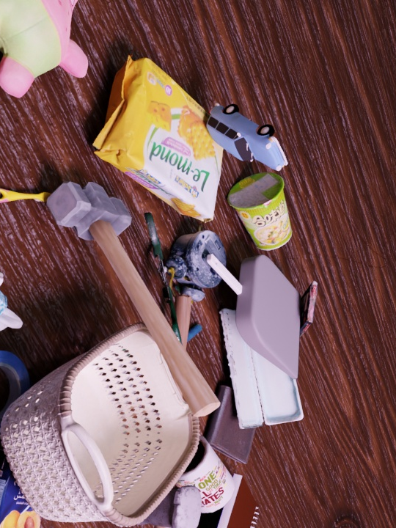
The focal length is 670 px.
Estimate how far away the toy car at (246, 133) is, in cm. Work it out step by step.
Opposite edges: (208, 117), (287, 163)
Actual size ≈ 13.2 cm
Apparent size = sqrt((287 - 208)^2 + (163 - 117)^2) = 91 px
Distance from the camera = focal length * actual size / apparent size = 670 * 13.2 / 91 = 97.2 cm
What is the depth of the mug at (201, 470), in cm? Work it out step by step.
Opposite edges: (203, 437), (207, 513)
Actual size ≈ 11.4 cm
Apparent size = sqrt((207 - 203)^2 + (513 - 437)^2) = 76 px
Distance from the camera = focal length * actual size / apparent size = 670 * 11.4 / 76 = 100.5 cm
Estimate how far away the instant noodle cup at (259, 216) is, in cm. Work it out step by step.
Opposite edges: (261, 172), (261, 249)
Actual size ≈ 13.3 cm
Apparent size = 249 - 172 = 77 px
Distance from the camera = focal length * actual size / apparent size = 670 * 13.3 / 77 = 115.7 cm
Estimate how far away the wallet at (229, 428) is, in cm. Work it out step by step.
Opposite edges: (232, 389), (215, 449)
Actual size ≈ 10.3 cm
Apparent size = sqrt((232 - 215)^2 + (449 - 389)^2) = 62 px
Distance from the camera = focal length * actual size / apparent size = 670 * 10.3 / 62 = 111.3 cm
